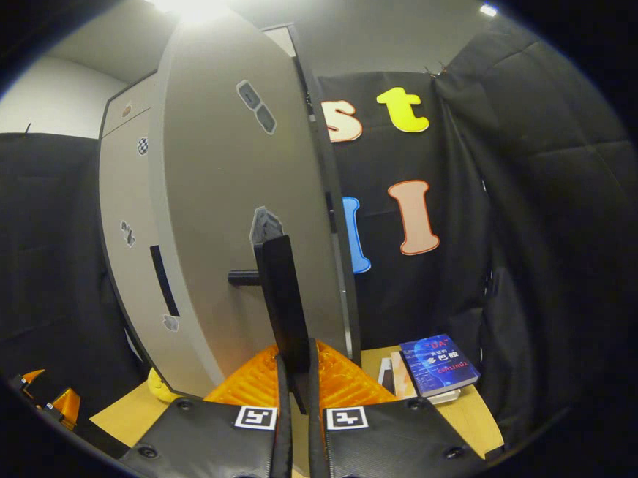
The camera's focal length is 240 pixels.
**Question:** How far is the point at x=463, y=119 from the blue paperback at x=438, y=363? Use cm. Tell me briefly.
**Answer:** distance from the point at x=463, y=119 to the blue paperback at x=438, y=363 is roughly 98.7 centimetres

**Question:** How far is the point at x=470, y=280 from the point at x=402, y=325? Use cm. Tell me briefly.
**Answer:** distance from the point at x=470, y=280 to the point at x=402, y=325 is roughly 35.6 centimetres

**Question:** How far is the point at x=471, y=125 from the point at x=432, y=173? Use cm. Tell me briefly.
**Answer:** distance from the point at x=471, y=125 to the point at x=432, y=173 is roughly 29.9 centimetres

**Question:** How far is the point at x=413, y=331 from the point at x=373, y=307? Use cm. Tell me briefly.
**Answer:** distance from the point at x=413, y=331 to the point at x=373, y=307 is roughly 23.9 centimetres

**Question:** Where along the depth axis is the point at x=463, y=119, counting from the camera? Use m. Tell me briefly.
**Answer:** The z-distance from the camera to the point at x=463, y=119 is 0.703 metres.

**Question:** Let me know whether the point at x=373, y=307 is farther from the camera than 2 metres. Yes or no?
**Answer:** no

